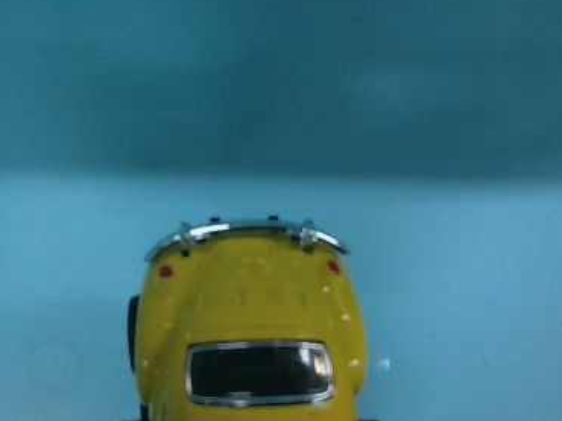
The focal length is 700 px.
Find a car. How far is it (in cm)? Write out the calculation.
Location: (248, 353)
Edge pixels: (138, 394), (356, 394)
Size in the image = 356 - 138 = 218 px
Physical size: about 4.0 cm
Distance = focal length * physical size / size in the image = 700 * 4.0 / 218 = 12.8 cm
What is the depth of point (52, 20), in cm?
17.2
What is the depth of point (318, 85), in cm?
17.7
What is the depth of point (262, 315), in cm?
12.5
